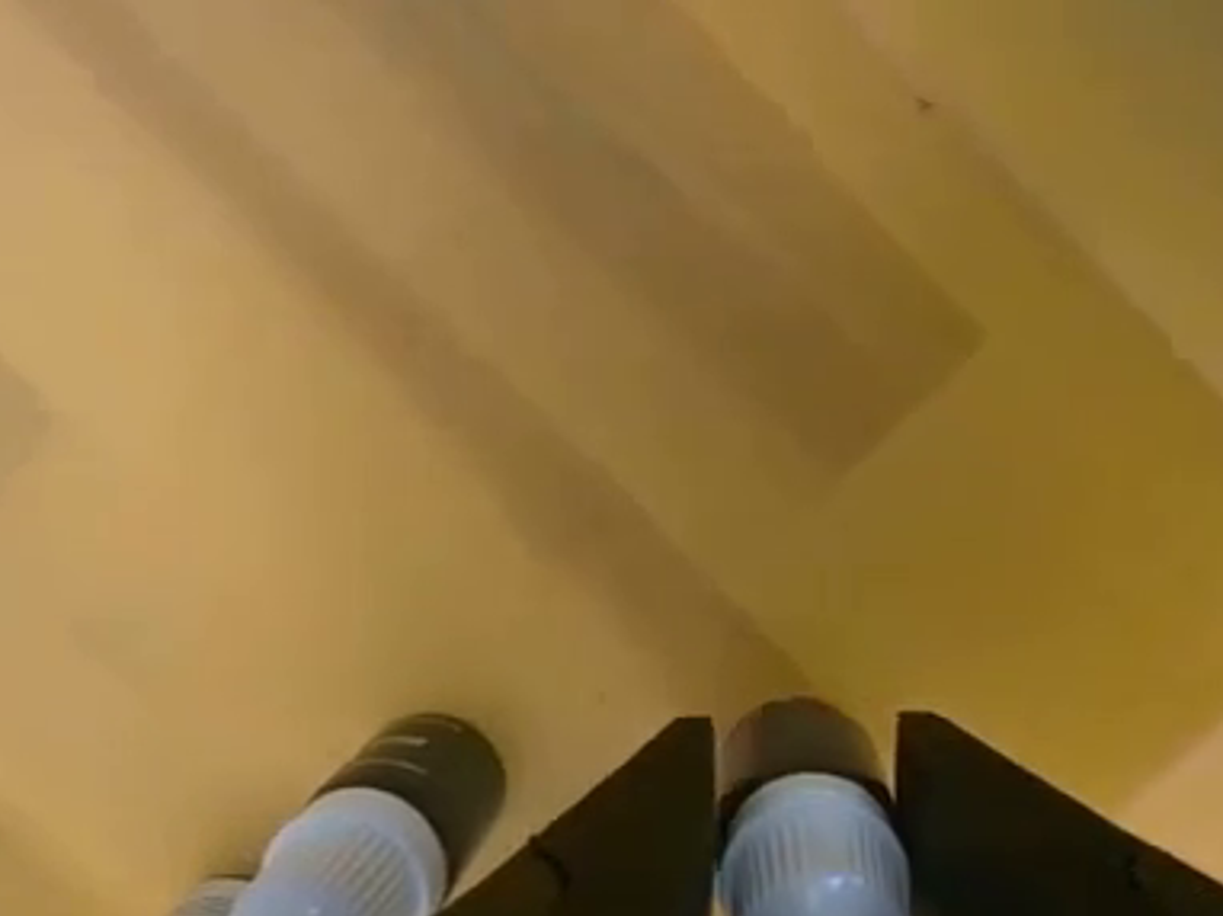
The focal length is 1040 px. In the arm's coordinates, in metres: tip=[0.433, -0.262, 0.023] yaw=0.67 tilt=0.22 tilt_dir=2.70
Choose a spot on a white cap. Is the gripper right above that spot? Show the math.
White cap: pixel (344, 891)
Spot straight below the gripper: (815, 767)
Offset right in the image ≈ -0.044 m
Offset up in the image ≈ -0.007 m
Image right, in the arm's axes = (cos(yaw), sin(yaw)) = (cos(0.67), sin(0.67)) = (0.784, 0.621)
Image up, in the arm's axes = (-sin(yaw), cos(yaw)) = (-0.621, 0.784)
Move = offset right × image right + offset up × image up = -0.044 × (0.784, 0.621) + (-0.007) × (-0.621, 0.784) = (-0.030, -0.033) m
Target = tip + move = (0.433, -0.262) + (-0.030, -0.033) = (0.403, -0.295) m
Length of the move = √((-0.030)² + (-0.033)²) = 0.045 m
Lined up (within 0.02 m)? 0.045 ≥ 0.02, so no
